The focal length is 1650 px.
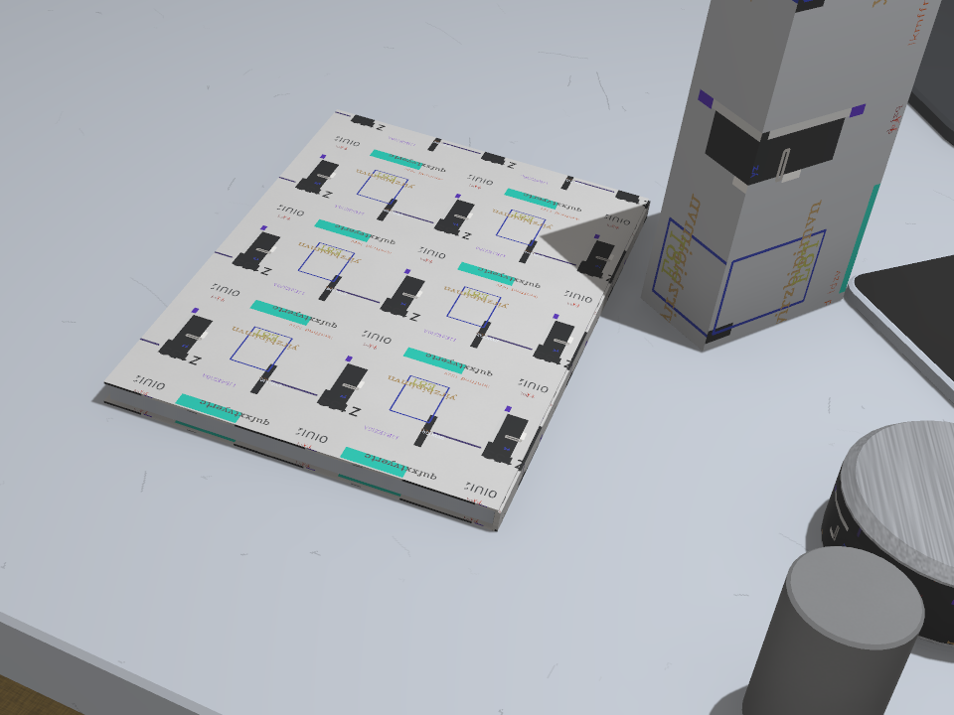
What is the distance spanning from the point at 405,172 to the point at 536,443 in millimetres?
176

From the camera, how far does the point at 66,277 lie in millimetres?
651

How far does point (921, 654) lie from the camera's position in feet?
1.80

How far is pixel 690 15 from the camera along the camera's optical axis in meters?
0.91

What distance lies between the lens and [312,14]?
0.85 meters

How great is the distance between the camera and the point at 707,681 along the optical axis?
529 mm

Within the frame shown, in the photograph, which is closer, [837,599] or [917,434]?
[837,599]

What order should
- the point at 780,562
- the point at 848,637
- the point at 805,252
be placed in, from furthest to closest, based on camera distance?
the point at 805,252 > the point at 780,562 > the point at 848,637

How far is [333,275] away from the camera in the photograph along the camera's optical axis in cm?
65.8

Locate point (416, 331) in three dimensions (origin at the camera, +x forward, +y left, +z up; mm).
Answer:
(636, 23, 10)

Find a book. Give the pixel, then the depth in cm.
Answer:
[392,317], 64.1 cm

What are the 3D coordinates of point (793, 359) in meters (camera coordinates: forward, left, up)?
(0.670, -0.129, -0.001)

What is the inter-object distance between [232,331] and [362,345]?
0.05 m

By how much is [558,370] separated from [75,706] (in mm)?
218

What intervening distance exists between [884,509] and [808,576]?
7.7 cm

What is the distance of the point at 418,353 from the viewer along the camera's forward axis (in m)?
0.63

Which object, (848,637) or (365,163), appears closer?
(848,637)

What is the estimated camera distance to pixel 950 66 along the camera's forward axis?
876mm
